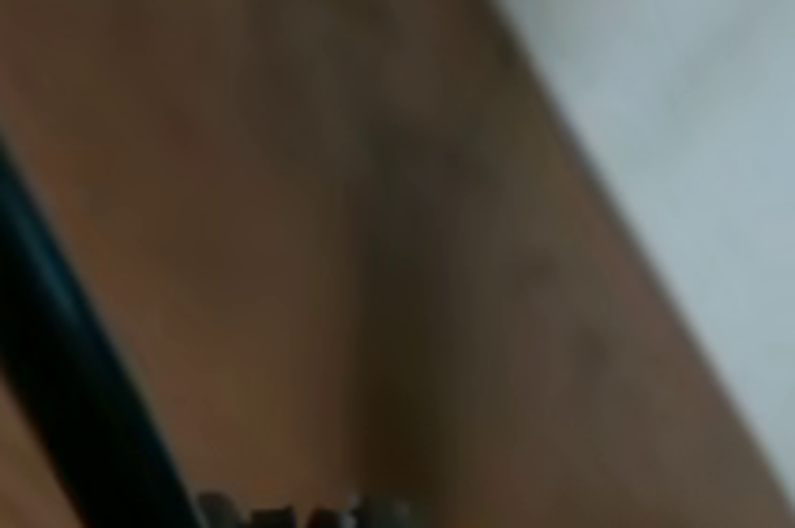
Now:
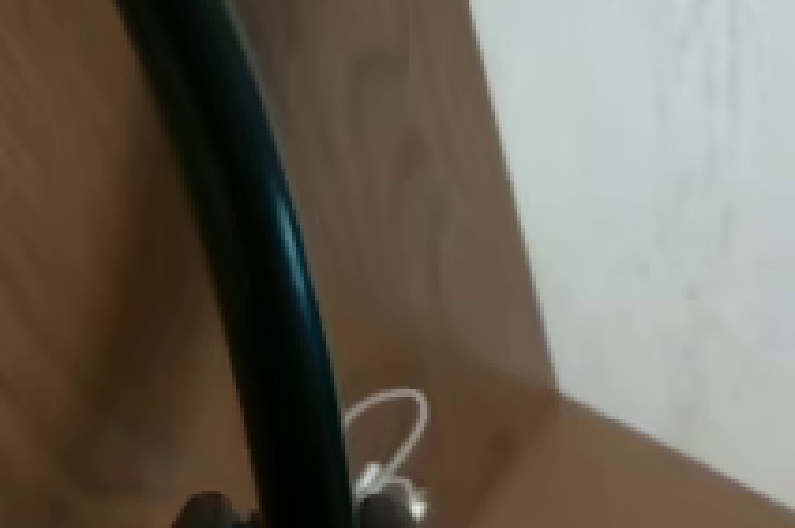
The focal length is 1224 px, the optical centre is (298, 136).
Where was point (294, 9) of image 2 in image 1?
[434, 244]
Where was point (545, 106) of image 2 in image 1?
[714, 273]
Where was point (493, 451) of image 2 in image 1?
out of view
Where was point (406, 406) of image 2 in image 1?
out of view
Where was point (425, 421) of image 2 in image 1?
out of view
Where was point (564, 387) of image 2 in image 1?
out of view
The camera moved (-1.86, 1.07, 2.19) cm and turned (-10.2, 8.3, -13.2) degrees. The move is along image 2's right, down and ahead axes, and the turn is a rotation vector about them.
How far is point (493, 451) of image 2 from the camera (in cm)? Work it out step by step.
Same point in image 1: out of view, so can't triangulate
Depth by eye ≈ 99.9 cm
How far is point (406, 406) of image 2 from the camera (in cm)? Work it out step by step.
Same point in image 1: out of view, so can't triangulate
Depth by eye ≈ 82.2 cm
